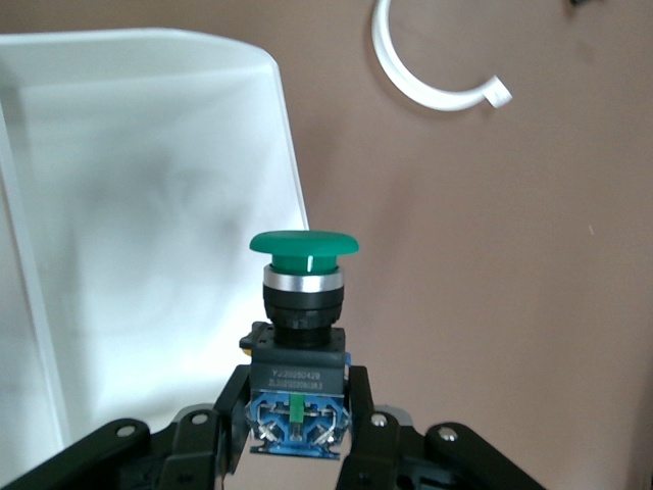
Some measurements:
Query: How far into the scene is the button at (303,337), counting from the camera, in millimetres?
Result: 132 millimetres.
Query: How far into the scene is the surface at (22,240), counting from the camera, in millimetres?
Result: 275 millimetres.
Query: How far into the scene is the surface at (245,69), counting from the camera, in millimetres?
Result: 310 millimetres.
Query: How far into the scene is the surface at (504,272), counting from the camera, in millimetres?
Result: 448 millimetres.
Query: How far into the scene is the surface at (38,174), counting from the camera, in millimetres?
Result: 279 millimetres.
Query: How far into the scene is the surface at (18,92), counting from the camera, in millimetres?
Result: 279 millimetres.
